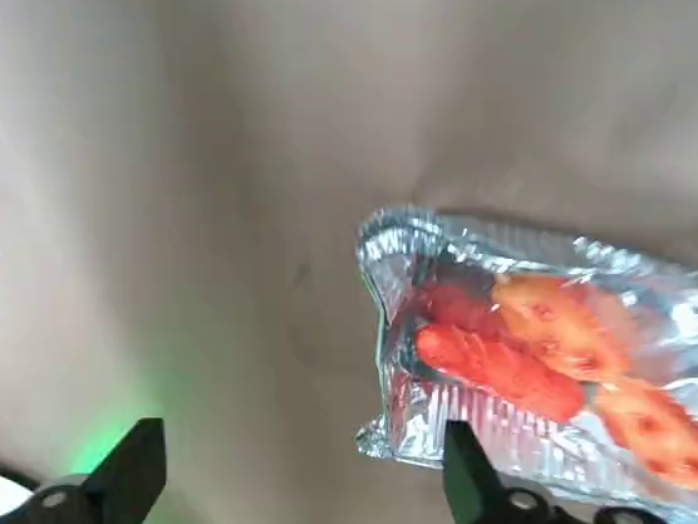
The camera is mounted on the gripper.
### How far is the surface at (x=504, y=9) to the pan at (x=532, y=339) in cm? Leave out the unit.
15.2

### camera to the surface at (x=575, y=339) distance pls
Give it in cm. Leave out the unit.
24.3

### Estimate how far from the lens the pan at (x=532, y=339) is. Give it in cm. Leave out the unit.
24.7

### Between the surface at (x=240, y=405) and the surface at (x=483, y=92), what's closest to the camera?
surface at (x=483, y=92)

### Work out which of the surface at (x=50, y=171) and the surface at (x=529, y=52) is closer to the camera.
surface at (x=529, y=52)

### what is distance of the surface at (x=504, y=9) to the camera
Give it in cm. Leave out the unit.
19.6

### At what distance from the camera does the surface at (x=672, y=99) appear in cm? Leave out the unit.
20.3

